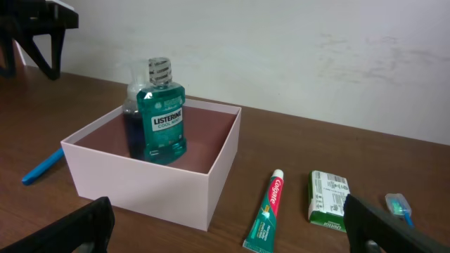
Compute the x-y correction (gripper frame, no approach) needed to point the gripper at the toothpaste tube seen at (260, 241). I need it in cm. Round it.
right 4 and down 16
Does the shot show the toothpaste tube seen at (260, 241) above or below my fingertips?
below
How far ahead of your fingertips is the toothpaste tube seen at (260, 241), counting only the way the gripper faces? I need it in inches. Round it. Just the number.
4
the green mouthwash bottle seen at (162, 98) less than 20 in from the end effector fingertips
yes
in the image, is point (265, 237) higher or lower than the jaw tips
lower
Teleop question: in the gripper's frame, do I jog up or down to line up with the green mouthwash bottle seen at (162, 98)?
down
